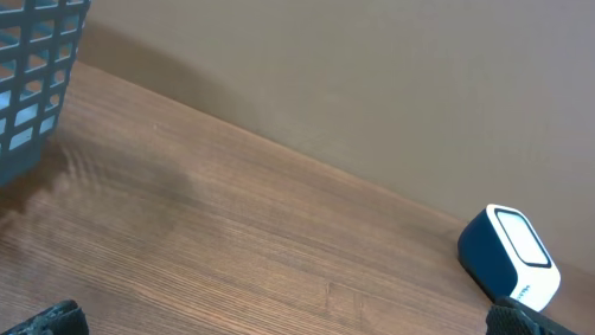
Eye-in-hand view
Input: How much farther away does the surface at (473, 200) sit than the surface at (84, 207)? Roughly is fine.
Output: 13 inches
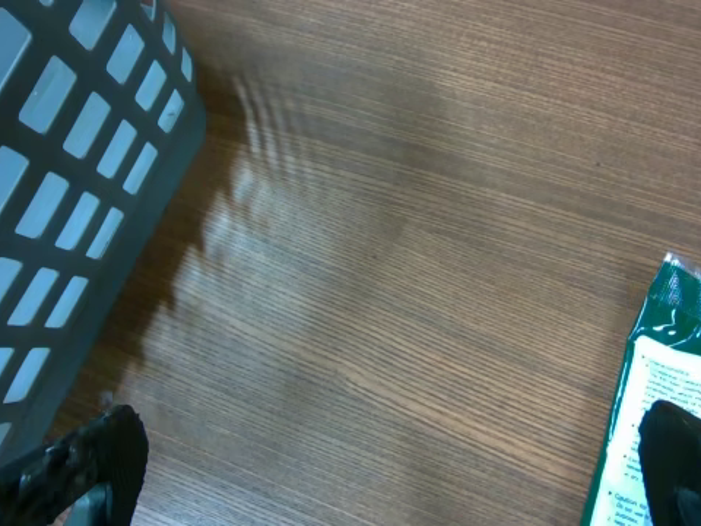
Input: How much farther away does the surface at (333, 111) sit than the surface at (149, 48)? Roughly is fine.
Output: 3 inches
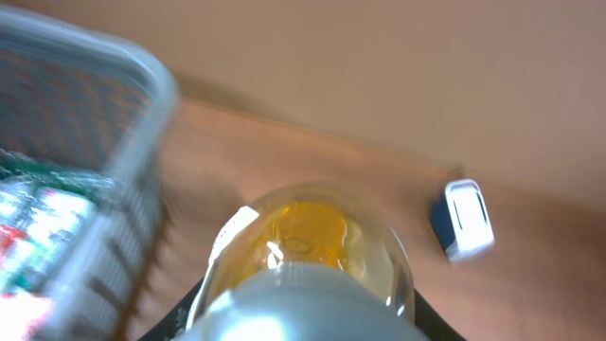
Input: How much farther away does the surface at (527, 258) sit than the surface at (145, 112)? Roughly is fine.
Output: 14 inches
